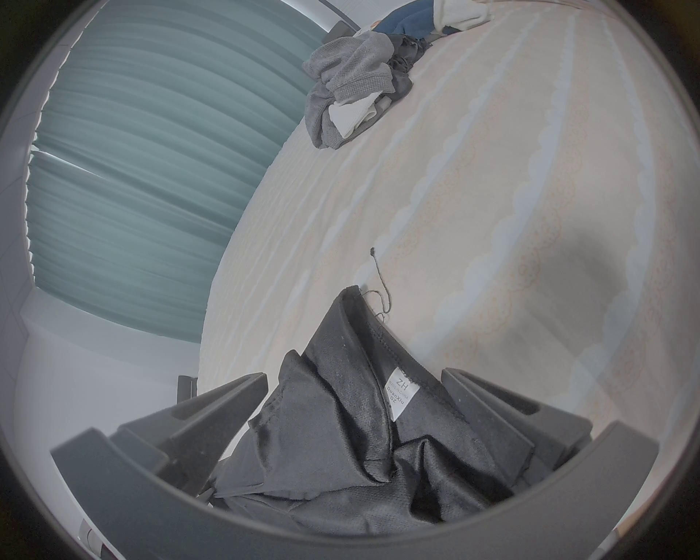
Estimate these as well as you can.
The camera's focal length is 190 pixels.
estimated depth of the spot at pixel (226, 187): 118.1 cm
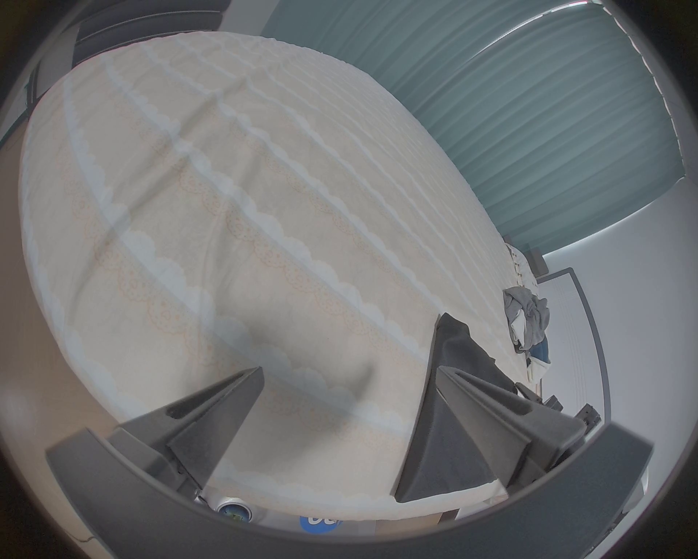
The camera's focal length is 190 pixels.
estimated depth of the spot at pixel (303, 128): 20.2 cm
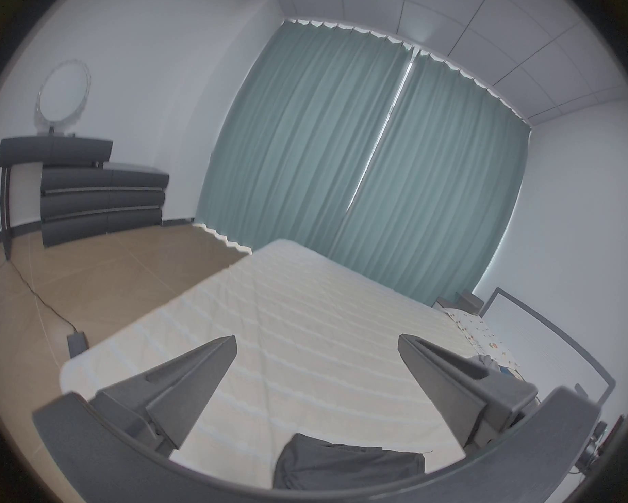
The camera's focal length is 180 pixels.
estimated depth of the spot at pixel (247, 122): 159.1 cm
